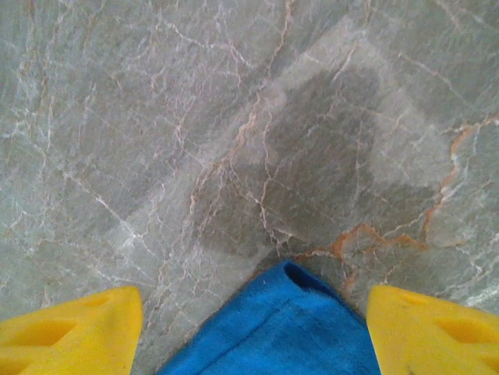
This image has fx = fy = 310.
The distance separating the blue cloth at pixel column 288, row 324 from the fingertips is 2.8 centimetres.
